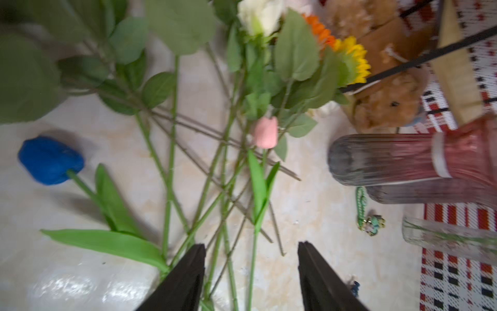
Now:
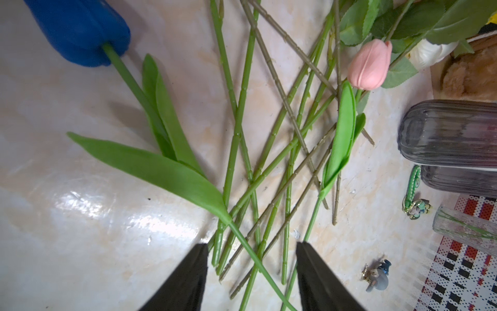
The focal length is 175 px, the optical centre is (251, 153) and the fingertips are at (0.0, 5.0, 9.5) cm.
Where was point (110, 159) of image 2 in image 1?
[71, 241]
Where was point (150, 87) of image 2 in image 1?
[100, 184]
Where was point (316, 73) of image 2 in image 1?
[231, 144]
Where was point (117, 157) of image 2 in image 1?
[75, 238]
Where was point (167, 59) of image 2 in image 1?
[113, 162]
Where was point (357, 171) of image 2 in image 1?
[295, 204]
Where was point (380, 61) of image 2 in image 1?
[268, 130]
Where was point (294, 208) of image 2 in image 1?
[233, 247]
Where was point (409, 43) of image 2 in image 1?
[298, 108]
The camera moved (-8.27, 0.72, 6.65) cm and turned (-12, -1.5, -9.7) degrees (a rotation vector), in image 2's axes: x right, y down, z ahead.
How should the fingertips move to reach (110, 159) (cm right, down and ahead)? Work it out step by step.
Same point in image 1: (71, 241)
Lens distortion: small, but non-square pixels can throw off triangulation
Depth by eye ≈ 8.6 cm
Right of the camera = (x - centre x) · depth / focal length = (110 - 251) · 8.6 / 175 = -6.9 cm
Down from the camera = (y - centre y) · depth / focal length = (159 - 153) · 8.6 / 175 = 0.3 cm
From the fingertips = (right, down, depth) - fingertips = (-6.9, 0.3, 8.6) - (0.0, 5.0, 9.5) = (-6.9, -4.7, -0.9) cm
If I closed now, would that point be between the fingertips? no
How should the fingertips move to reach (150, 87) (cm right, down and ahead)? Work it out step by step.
Same point in image 1: (100, 184)
Lens distortion: small
Corrected for the turn = (100, 184) rotated by (12, 1.5, 9.7) degrees = (108, 122)
Disparity in x = 108 - 150 = -42 px
Pixels from centre = 108 - 251 = -143 px
Depth = (focal length · move right - pixels from centre · move ahead) / disparity = (175 · (-8.27) - (-143) · 6.65) / (-42) = (-1447.25 - (-950.95)) / (-42) = -496.3 / (-42) = 11.8 cm
Right of the camera ≈ -6.8 cm
Down from the camera ≈ -4.2 cm
From the fingertips = (right, down, depth) - fingertips = (-6.8, -4.2, 11.8) - (0.0, 5.0, 9.5) = (-6.8, -9.2, 2.3) cm
If I closed now, would that point be between the fingertips? no
